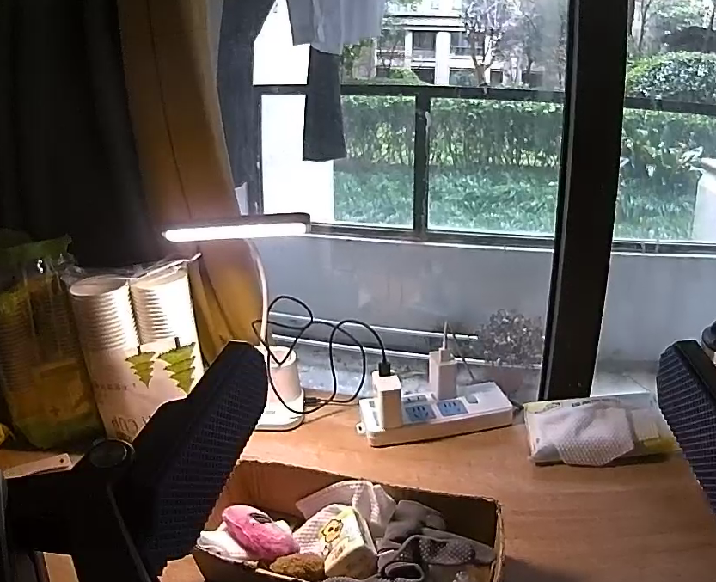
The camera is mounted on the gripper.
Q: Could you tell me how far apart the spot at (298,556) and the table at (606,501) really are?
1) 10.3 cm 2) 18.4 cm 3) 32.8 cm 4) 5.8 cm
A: 3
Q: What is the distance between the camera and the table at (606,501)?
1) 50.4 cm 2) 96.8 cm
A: 1
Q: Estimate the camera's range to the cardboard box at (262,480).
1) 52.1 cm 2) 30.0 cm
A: 1
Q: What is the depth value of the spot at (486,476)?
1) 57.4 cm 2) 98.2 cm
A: 1
